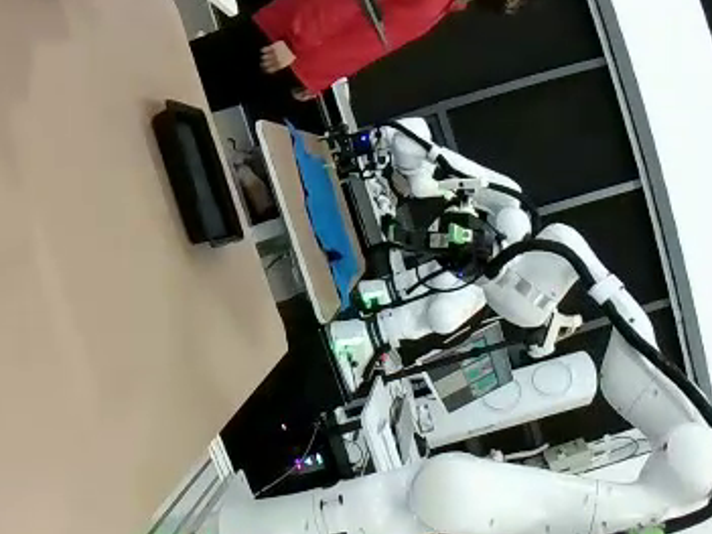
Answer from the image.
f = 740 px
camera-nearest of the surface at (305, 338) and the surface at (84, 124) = surface at (84, 124)
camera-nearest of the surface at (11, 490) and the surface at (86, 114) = surface at (11, 490)
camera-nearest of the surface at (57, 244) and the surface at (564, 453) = surface at (57, 244)
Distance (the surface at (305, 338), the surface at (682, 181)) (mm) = 3324
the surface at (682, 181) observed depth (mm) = 4376
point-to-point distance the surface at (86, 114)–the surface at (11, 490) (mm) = 402
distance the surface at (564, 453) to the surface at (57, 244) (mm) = 4806
